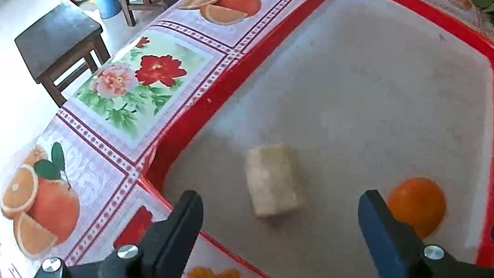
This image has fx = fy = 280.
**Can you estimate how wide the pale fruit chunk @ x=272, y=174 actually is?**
27 millimetres

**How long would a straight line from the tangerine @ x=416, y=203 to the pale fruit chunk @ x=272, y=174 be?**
79 millimetres

